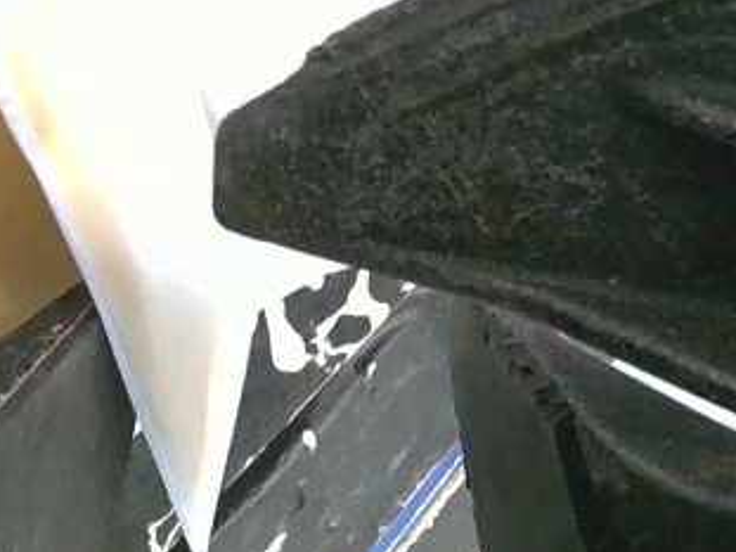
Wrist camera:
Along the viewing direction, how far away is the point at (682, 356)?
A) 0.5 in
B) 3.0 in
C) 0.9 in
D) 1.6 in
B
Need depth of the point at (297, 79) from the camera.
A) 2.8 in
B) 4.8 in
A
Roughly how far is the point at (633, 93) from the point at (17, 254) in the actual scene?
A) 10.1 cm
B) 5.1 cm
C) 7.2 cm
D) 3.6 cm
A
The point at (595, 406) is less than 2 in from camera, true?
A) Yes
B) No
B
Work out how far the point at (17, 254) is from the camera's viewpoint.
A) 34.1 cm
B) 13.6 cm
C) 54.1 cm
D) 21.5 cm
B
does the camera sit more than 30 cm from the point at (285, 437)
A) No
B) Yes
A
